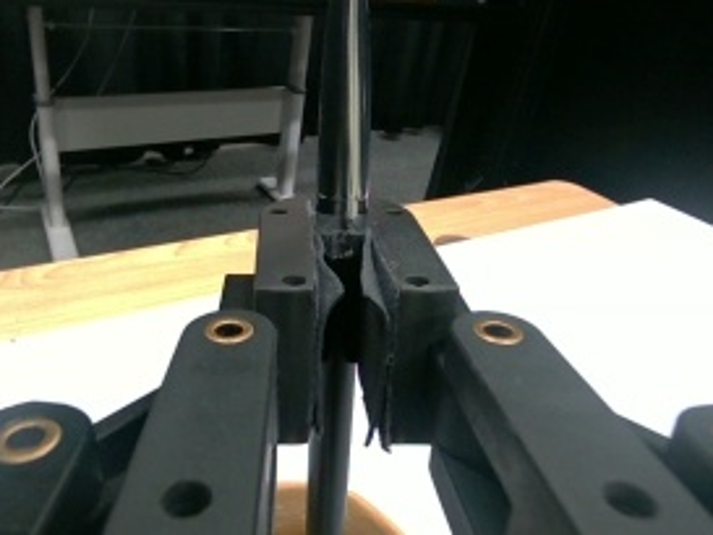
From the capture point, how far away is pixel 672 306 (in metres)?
0.437

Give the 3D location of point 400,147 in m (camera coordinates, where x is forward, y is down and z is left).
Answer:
(2.591, -0.540, -0.192)

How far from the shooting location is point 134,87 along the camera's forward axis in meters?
1.684

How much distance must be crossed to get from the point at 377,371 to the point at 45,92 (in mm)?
1547

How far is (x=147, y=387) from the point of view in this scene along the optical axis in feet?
0.889

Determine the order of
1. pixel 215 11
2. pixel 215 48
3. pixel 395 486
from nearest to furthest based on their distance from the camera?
1. pixel 395 486
2. pixel 215 11
3. pixel 215 48

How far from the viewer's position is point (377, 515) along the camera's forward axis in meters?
0.147

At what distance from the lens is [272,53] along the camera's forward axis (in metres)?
1.863

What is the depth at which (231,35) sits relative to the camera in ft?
5.786

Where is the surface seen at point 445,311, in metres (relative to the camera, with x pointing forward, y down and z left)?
(0.085, 0.007, -0.013)

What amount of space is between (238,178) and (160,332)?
1805 millimetres

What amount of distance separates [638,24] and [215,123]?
1135 millimetres

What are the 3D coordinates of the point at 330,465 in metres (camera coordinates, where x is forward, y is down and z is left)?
(0.112, 0.039, 0.005)

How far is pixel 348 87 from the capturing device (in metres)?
0.107

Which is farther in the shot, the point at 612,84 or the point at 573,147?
the point at 573,147

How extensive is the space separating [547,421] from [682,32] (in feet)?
3.785

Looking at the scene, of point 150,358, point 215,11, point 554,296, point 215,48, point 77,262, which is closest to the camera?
point 150,358

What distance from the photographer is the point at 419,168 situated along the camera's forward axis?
237.6cm

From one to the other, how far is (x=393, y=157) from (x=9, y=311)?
7.309 ft

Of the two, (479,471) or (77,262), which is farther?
(77,262)

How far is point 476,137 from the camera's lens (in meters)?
1.441

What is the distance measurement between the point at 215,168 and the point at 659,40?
1481mm

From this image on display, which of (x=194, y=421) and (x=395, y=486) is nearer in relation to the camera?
(x=194, y=421)
